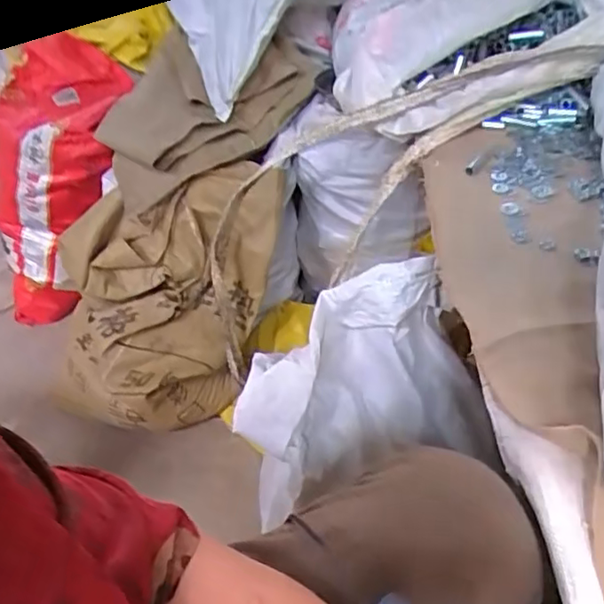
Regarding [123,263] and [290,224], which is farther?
[290,224]

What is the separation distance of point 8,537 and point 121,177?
2.291 feet

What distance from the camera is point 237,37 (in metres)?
0.904

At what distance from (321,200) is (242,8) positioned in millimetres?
301

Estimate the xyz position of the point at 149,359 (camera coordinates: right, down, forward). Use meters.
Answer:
(-0.235, 0.088, 0.931)

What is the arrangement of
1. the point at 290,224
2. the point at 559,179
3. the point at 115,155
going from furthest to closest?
the point at 290,224
the point at 115,155
the point at 559,179

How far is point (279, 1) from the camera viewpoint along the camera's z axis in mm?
862

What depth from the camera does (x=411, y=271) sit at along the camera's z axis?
66.4 centimetres

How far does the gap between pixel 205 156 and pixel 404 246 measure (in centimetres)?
34.1

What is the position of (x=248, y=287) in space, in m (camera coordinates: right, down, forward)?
(-0.083, -0.023, 0.933)

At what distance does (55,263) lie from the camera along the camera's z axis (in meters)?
1.092

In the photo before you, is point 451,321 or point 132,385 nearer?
point 451,321

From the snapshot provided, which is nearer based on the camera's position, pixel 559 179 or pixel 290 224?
pixel 559 179

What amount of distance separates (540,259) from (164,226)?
0.545 metres

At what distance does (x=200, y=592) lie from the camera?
318 mm

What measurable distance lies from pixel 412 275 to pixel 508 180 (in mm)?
140

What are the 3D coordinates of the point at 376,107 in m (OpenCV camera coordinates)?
(0.086, -0.225, 0.701)

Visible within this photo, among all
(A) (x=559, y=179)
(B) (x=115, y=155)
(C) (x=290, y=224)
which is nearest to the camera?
(A) (x=559, y=179)

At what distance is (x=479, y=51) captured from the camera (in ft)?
2.395

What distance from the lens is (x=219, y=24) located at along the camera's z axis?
0.909 m

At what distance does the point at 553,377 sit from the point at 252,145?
1.889 feet

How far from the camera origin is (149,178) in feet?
2.797

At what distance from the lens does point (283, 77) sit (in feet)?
3.040
